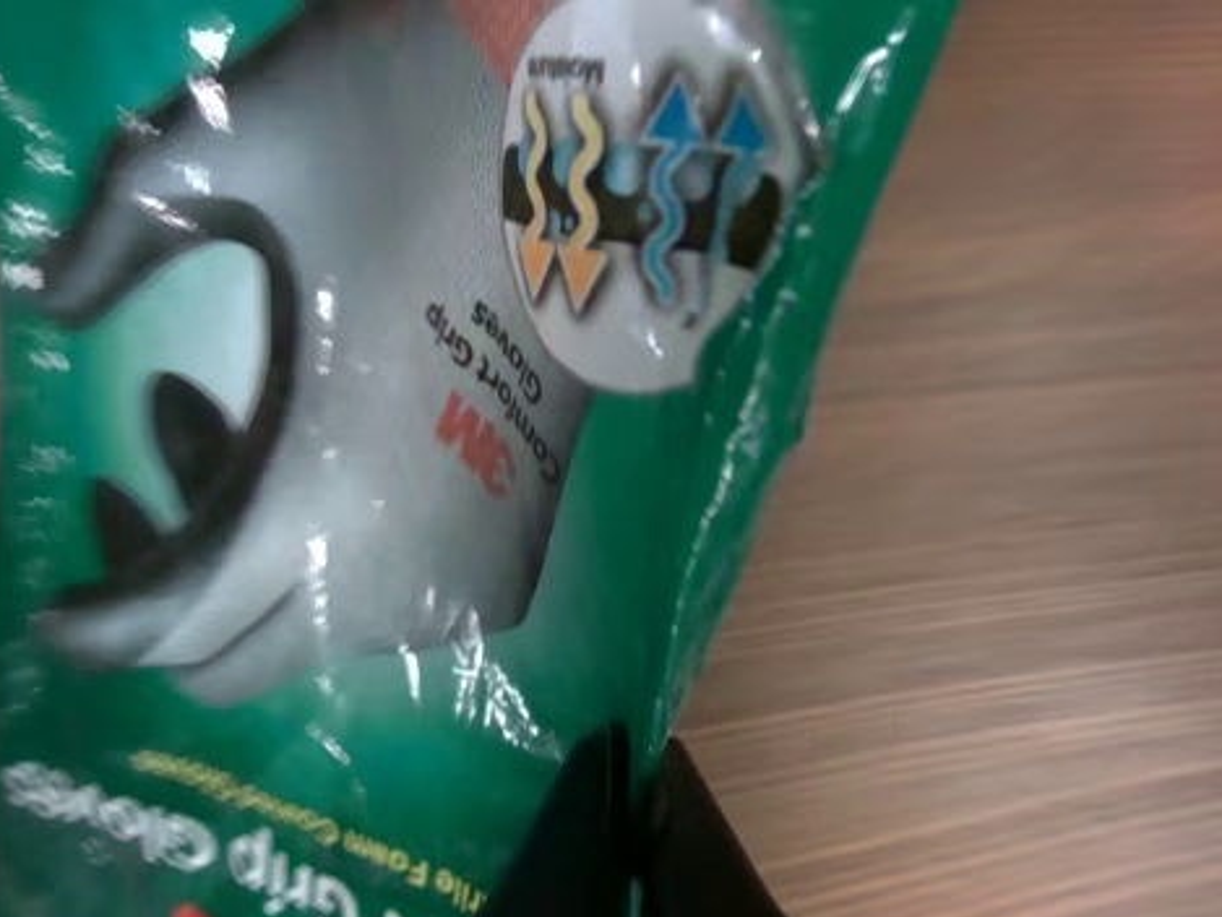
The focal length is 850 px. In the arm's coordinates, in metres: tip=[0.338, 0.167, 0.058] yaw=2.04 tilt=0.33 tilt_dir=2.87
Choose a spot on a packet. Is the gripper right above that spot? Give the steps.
Packet: at (426, 243)
Going straight down, the gripper lands at: (553, 590)
Offset right in the picture ≈ -0.020 m
Offset up in the picture ≈ 0.062 m
Picture right, in the arm's axes = (cos(yaw), sin(yaw)) = (cos(2.04), sin(2.04)) = (-0.452, 0.892)
Picture up, in the arm's axes = (-sin(yaw), cos(yaw)) = (-0.892, -0.452)
Move = offset right × picture right + offset up × picture up = -0.020 × (-0.452, 0.892) + 0.062 × (-0.892, -0.452) = (-0.046, -0.046) m
Goal = tip + move = (0.338, 0.167) + (-0.046, -0.046) = (0.292, 0.121) m
Length of the move = √((-0.046)² + (-0.046)²) = 0.065 m
Lined up (within 0.02 m)? 0.065 ≥ 0.02, so no
